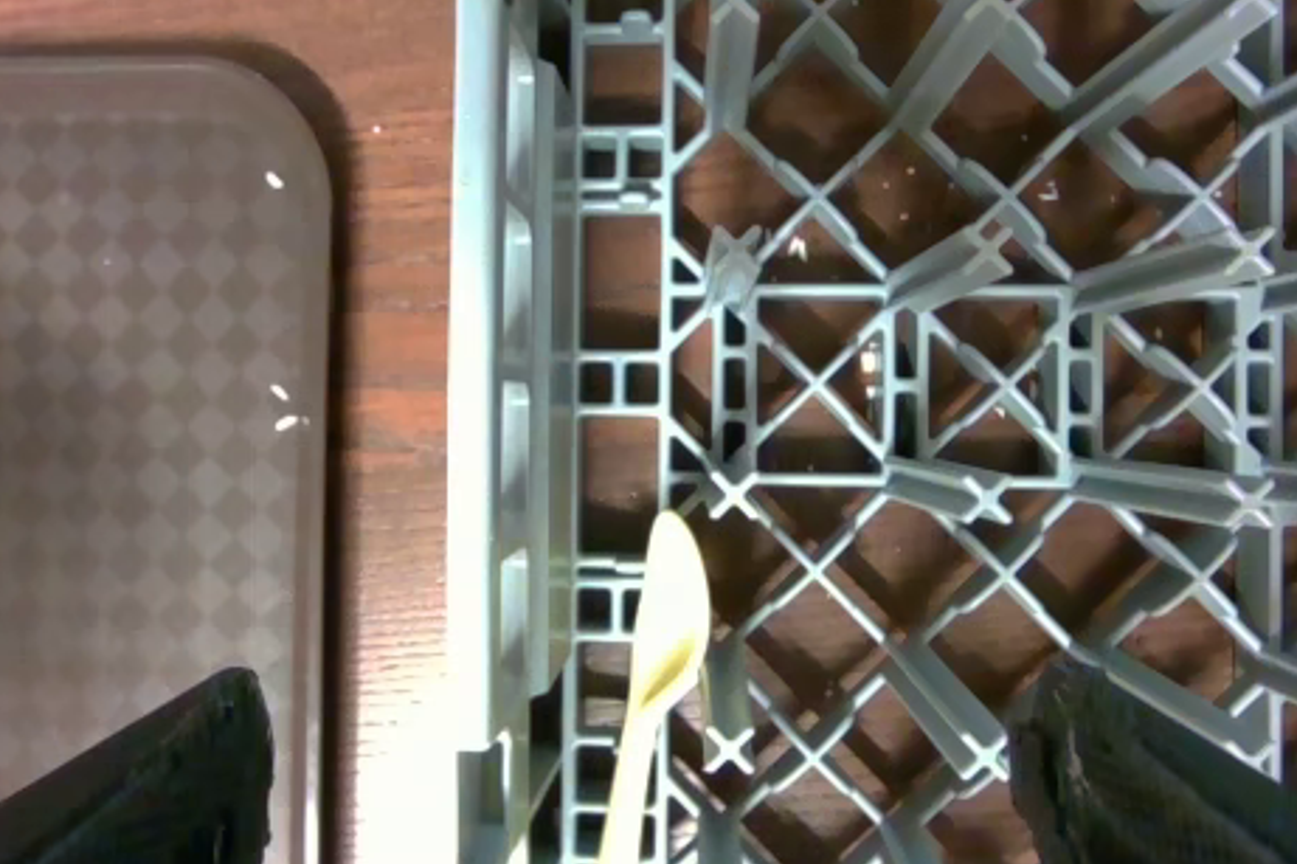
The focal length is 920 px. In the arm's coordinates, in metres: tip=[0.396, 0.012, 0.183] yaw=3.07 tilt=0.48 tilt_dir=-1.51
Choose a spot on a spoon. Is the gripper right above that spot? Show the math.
Spoon: at (673, 598)
Where the gripper would land: (671, 562)
Error right in the picture ≈ 0.001 m
Error up in the picture ≈ -0.010 m
Picture right, in the arm's axes = (cos(yaw), sin(yaw)) = (cos(3.07), sin(3.07)) = (-0.997, 0.072)
Picture up, in the arm's axes = (-sin(yaw), cos(yaw)) = (-0.072, -0.997)
Move = error right × picture right + error up × picture up = 0.001 × (-0.997, 0.072) + (-0.010) × (-0.072, -0.997) = (0.000, 0.010) m
New position = tip + move = (0.396, 0.012) + (0.000, 0.010) = (0.396, 0.022) m
Length of the move = √(0.000² + 0.010²) = 0.010 m
Lined up (within 0.02 m)? 0.010 < 0.02, so yes
